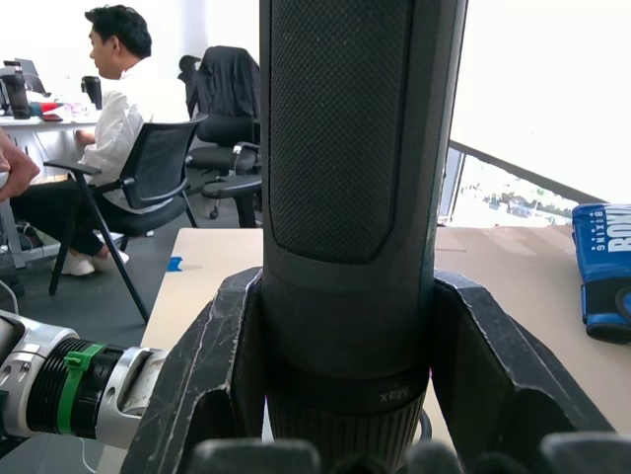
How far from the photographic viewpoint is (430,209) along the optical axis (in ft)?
0.220

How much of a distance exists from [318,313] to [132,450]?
35 millimetres

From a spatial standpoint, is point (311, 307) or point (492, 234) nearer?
point (311, 307)

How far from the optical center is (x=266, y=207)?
0.231 ft

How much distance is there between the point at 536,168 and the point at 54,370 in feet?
3.867

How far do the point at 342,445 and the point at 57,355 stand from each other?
0.237 meters

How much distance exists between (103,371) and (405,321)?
233mm

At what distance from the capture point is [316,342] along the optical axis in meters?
0.073

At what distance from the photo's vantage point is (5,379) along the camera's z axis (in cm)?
22.4

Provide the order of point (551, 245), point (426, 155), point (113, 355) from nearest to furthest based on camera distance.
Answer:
point (426, 155), point (113, 355), point (551, 245)

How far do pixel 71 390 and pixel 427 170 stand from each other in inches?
10.02

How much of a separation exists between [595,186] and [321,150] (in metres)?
1.059

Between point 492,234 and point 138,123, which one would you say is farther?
point 138,123

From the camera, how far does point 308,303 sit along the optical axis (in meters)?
0.071

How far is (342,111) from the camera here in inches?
2.36

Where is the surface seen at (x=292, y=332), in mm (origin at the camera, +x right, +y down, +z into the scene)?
(-5, 19, 75)

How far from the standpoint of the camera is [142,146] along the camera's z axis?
1422 millimetres

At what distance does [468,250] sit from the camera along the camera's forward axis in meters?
0.654

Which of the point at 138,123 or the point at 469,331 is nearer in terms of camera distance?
the point at 469,331

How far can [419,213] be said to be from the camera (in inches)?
2.58

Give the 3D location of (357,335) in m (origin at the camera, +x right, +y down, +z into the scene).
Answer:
(0.008, 0.019, 0.071)

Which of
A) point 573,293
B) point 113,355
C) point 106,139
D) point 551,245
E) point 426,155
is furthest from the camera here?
point 106,139

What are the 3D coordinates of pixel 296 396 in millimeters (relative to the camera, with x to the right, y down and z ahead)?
(-4, 34, 80)
